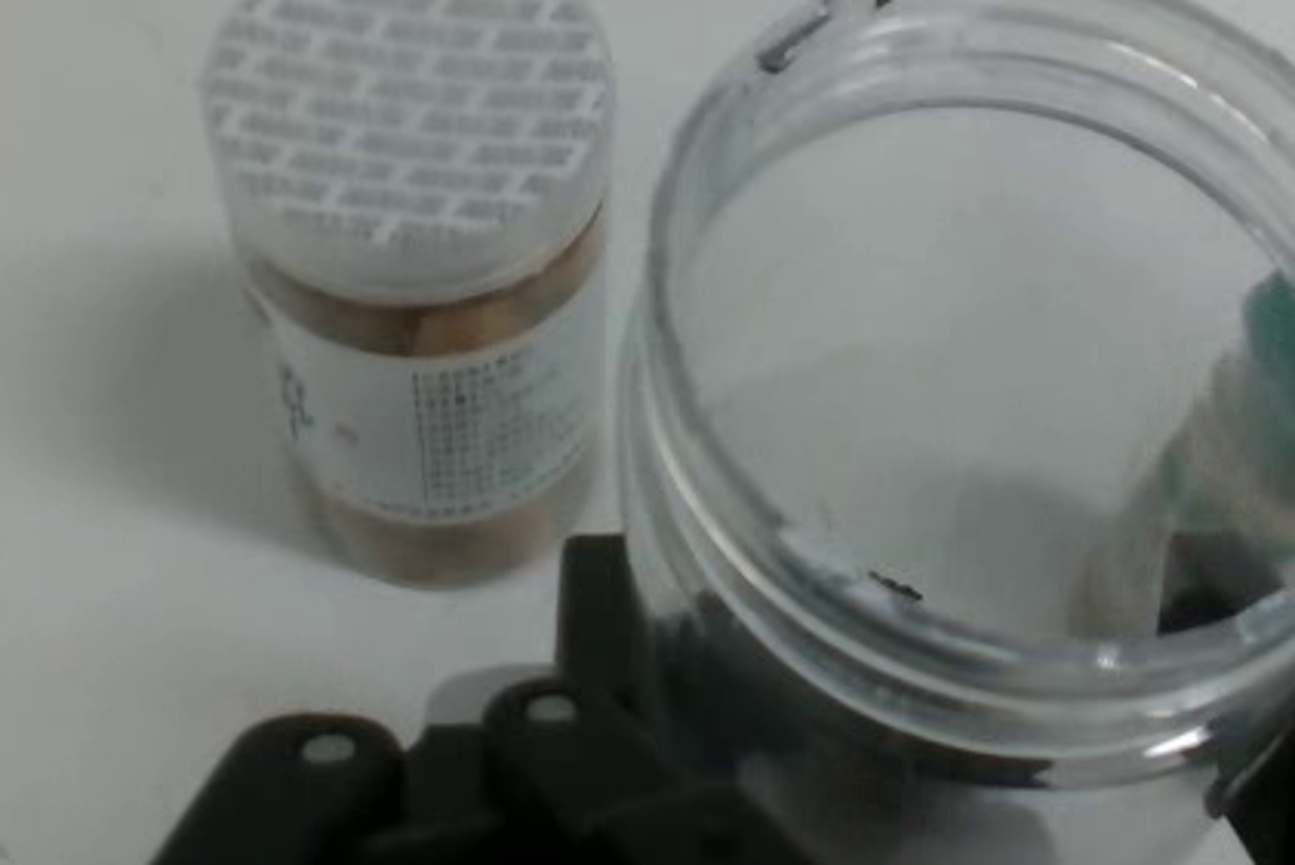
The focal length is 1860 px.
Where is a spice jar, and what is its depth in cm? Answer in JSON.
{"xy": [410, 84], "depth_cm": 29.0}
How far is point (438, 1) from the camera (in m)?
0.297
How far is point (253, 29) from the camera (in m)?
0.292
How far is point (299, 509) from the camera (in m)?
0.382
